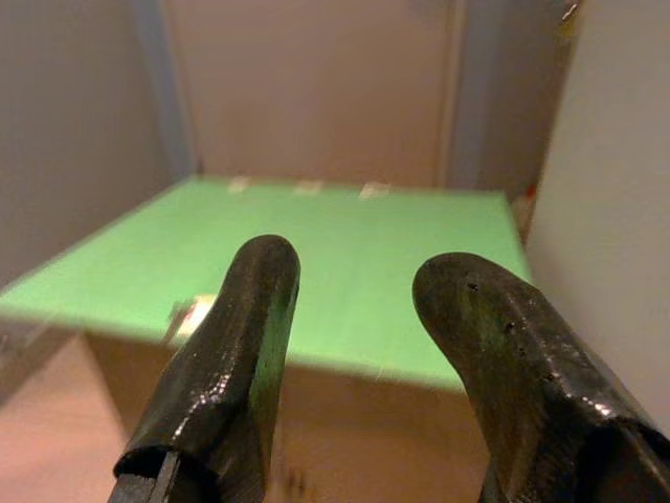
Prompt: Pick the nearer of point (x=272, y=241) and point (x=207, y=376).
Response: point (x=207, y=376)

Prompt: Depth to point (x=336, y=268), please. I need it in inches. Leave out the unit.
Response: 20.4

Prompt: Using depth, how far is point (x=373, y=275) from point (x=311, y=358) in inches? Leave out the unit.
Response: 5.9

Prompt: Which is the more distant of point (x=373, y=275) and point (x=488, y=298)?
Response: point (x=373, y=275)

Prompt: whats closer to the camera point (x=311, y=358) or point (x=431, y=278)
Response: point (x=431, y=278)

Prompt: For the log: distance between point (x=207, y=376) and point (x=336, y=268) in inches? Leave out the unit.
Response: 18.1

